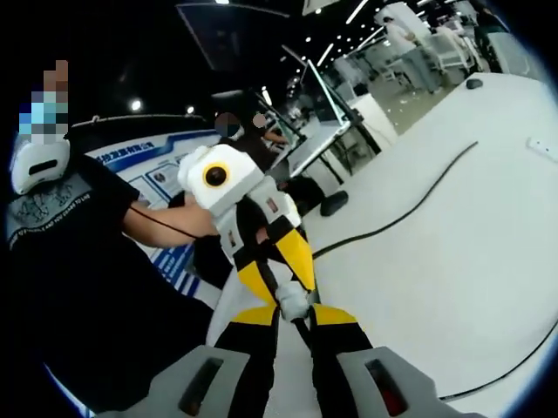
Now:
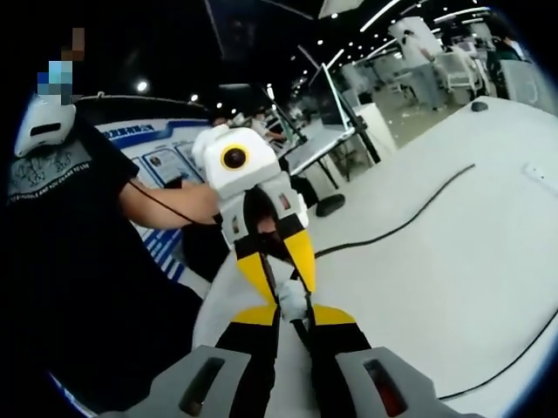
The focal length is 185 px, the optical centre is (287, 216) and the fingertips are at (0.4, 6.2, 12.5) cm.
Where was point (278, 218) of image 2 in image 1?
[268, 222]
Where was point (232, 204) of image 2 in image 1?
[225, 219]
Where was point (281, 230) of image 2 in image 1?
[271, 233]
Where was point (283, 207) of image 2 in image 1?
[272, 211]
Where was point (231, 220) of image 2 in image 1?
[228, 235]
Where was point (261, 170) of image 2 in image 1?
[244, 181]
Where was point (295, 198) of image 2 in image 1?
[282, 201]
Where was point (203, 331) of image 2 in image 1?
[214, 339]
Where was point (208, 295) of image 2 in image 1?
[219, 305]
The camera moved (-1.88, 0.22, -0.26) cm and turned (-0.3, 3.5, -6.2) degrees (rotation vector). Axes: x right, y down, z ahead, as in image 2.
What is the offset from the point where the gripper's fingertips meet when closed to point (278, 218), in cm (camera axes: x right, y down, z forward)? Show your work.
In image 1: (268, 222)
Lens distortion: small
Corrected for the turn = (268, 222) rotated by (0.3, -3.5, 6.2) degrees = (256, 218)
Parallax in x = 256 - 278 = -22 px
Pixels from centre = 256 - 287 = -31 px
Depth = (focal length × move right - pixels from centre × move ahead) / parallax = (185 × (-1.88) - (-31) × (-0.26)) / (-22) = (-347.8 - 8.06) / (-22) = -355.86 / (-22) = 16.2 cm
Right of the camera = (x - centre x) × depth / focal length = (278 - 287) × 16.2 / 185 = -0.8 cm
Down from the camera = (y - centre y) × depth / focal length = (218 - 216) × 16.2 / 185 = 0.2 cm
Offset = (right, down, depth) - fingertips = (-0.8, 0.2, 16.2) - (0.4, 6.2, 12.5) = (-1.2, -6.0, 3.7) cm
Between the fingers? no
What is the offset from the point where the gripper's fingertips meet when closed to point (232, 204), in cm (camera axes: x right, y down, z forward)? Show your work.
In image 1: (225, 219)
Lens distortion: small
Corrected for the turn = (225, 219) rotated by (0.3, -3.5, 6.2) degrees = (212, 211)
Parallax in x = 212 - 232 = -20 px
Pixels from centre = 212 - 287 = -75 px
Depth = (focal length × move right - pixels from centre × move ahead) / parallax = (185 × (-1.88) - (-75) × (-0.26)) / (-20) = (-347.8 - 19.5) / (-20) = -367.3 / (-20) = 18.4 cm
Right of the camera ≈ -5.6 cm
Down from the camera ≈ -1.3 cm
Offset = (right, down, depth) - fingertips = (-5.6, -1.3, 18.4) - (0.4, 6.2, 12.5) = (-6.0, -7.5, 5.9) cm
Between the fingers? no
